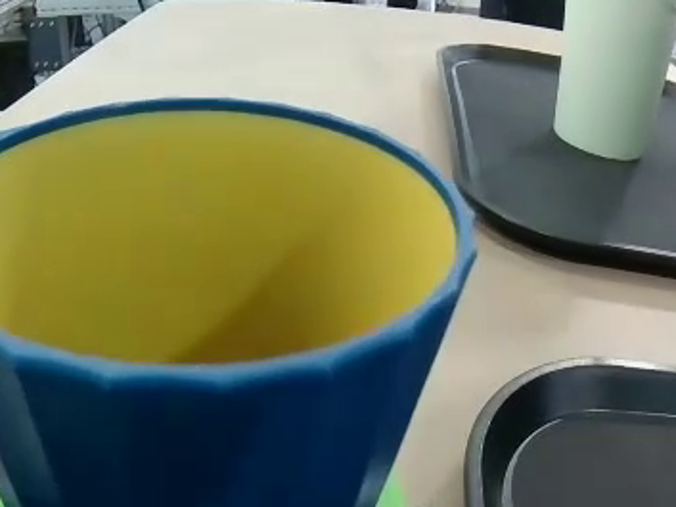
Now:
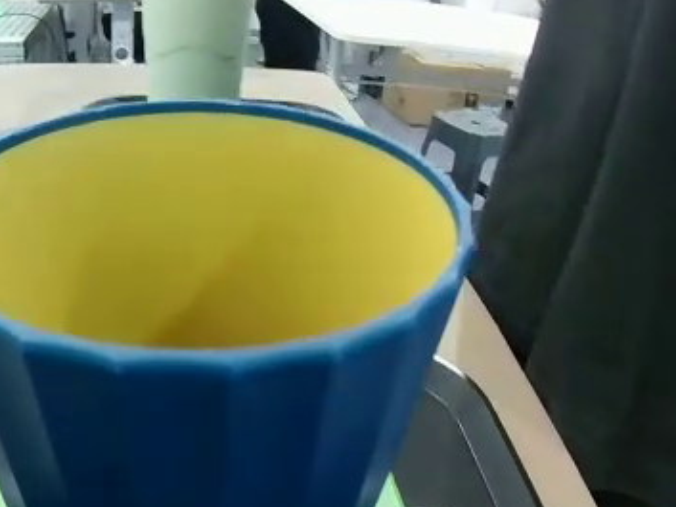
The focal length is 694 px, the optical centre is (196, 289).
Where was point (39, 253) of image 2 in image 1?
moved
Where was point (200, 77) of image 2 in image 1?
[643, 25]
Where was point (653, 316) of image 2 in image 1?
out of view
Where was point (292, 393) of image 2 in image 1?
on the gripper
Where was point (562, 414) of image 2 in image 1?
out of view
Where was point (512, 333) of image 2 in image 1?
out of view
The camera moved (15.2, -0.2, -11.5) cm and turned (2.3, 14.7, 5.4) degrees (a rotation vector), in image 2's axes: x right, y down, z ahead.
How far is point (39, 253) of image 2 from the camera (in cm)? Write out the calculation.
Same point in image 1: it moved, so can't triangulate
Depth by eye ≈ 11.6 cm
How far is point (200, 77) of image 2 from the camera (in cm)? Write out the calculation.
Same point in image 1: (643, 25)
Lens distortion: too large to triangulate
Depth by eye ≈ 50.1 cm
